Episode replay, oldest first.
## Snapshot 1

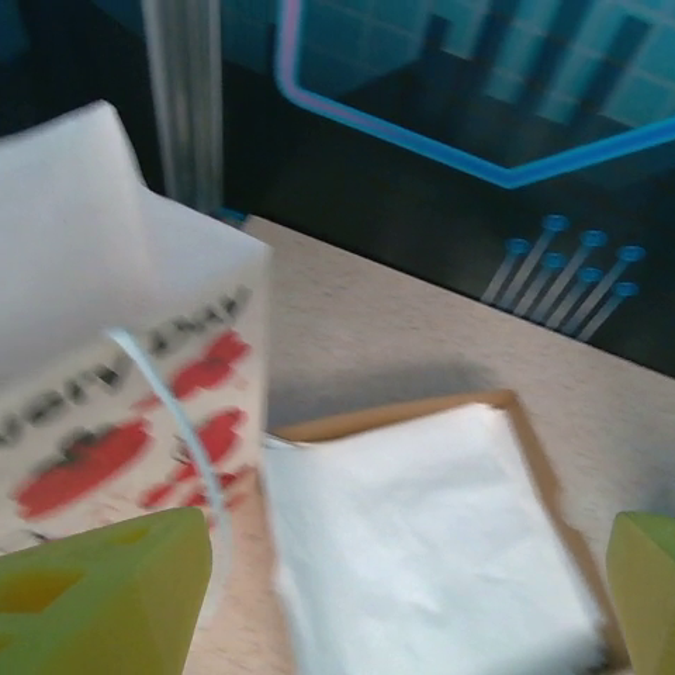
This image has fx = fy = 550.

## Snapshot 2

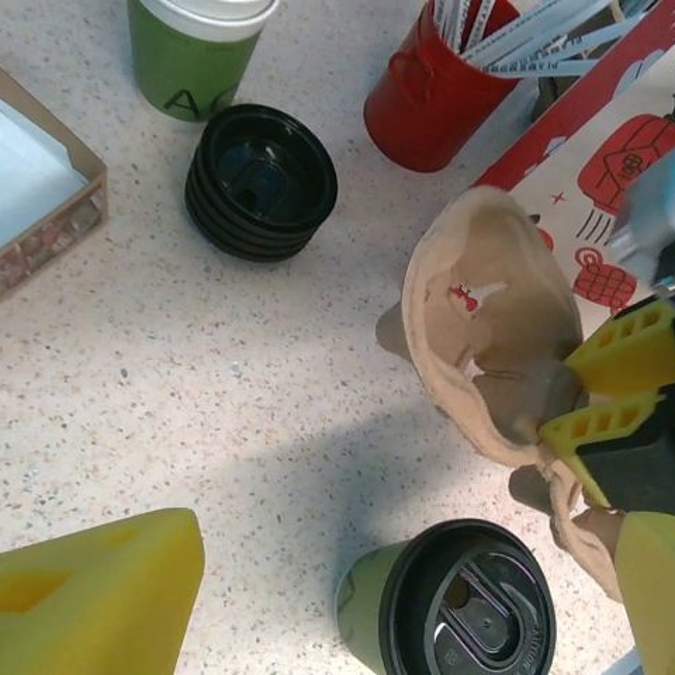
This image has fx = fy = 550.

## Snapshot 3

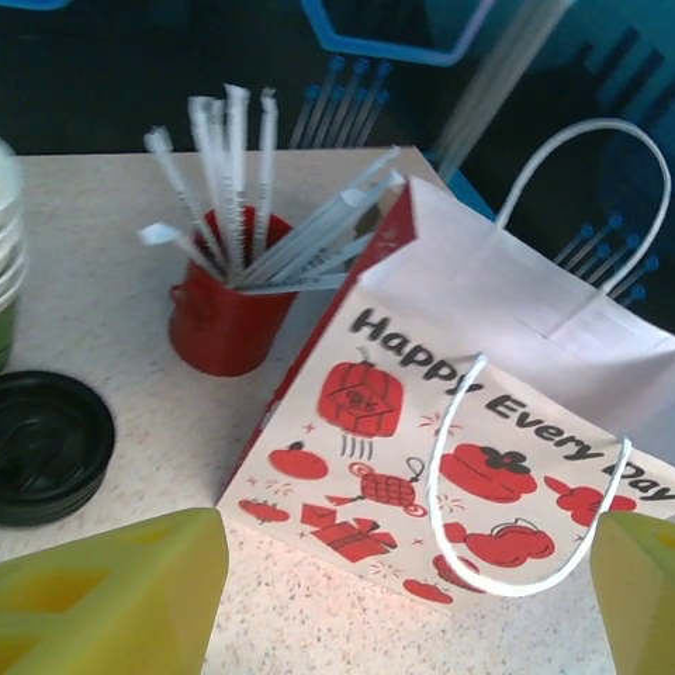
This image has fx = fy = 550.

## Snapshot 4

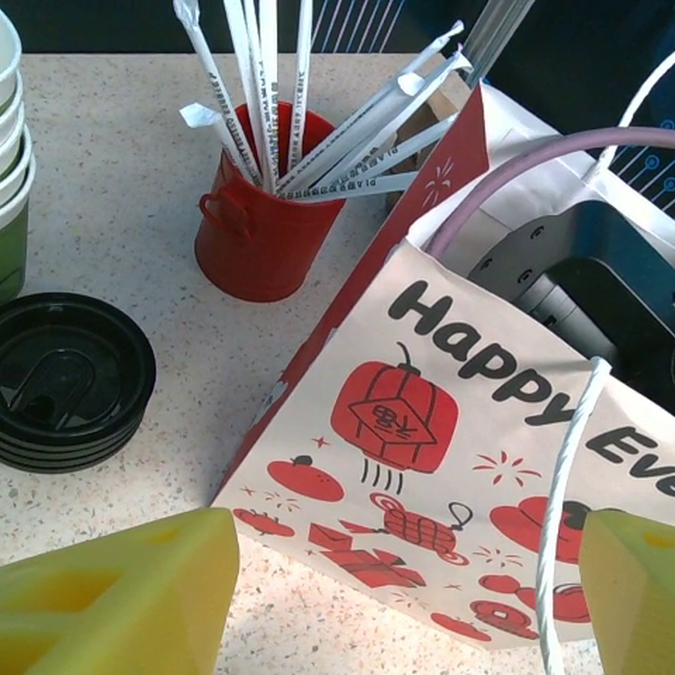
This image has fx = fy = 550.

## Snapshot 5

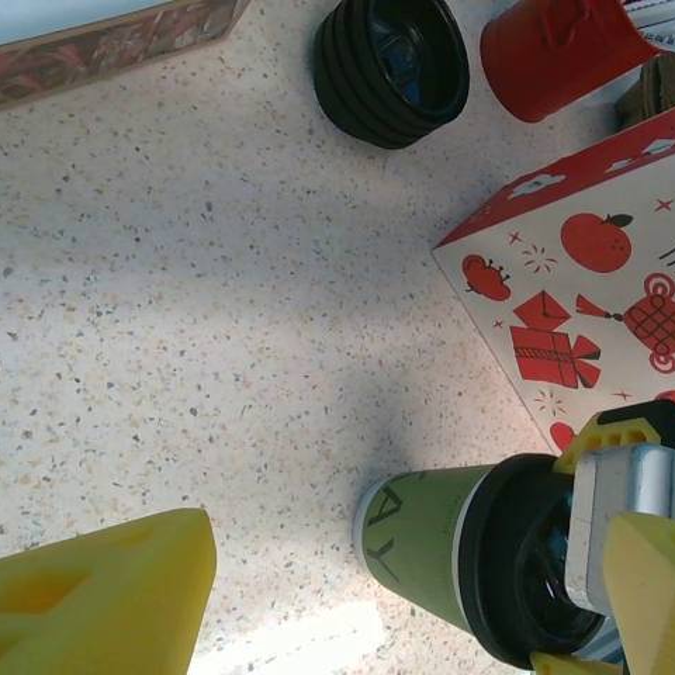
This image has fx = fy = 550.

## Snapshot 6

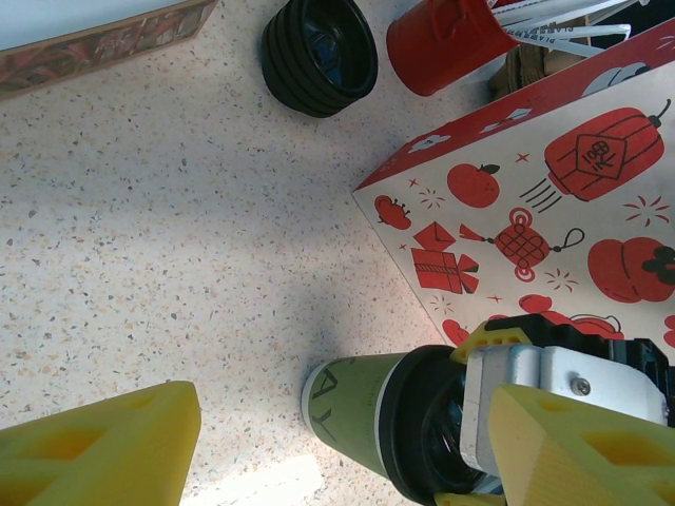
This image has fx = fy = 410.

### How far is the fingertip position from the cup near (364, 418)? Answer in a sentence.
The gap is 15.1 centimetres.

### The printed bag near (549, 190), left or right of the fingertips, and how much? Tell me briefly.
Close to 13.5 centimetres to the right.

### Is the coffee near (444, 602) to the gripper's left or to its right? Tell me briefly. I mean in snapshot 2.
From what I can see, right.

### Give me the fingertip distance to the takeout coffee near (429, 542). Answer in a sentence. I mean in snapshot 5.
It's 15.9 centimetres.

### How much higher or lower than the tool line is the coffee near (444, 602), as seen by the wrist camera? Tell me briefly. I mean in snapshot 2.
Just 13.2 centimetres down.

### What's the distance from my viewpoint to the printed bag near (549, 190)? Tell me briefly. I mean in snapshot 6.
About 27.0 centimetres from the camera.

